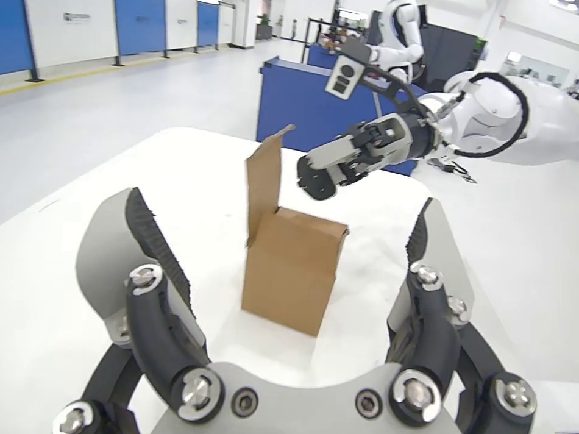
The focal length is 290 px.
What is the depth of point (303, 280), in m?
0.252
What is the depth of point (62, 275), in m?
0.278
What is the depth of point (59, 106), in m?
2.419
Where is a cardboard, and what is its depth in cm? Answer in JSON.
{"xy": [293, 253], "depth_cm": 25.2}
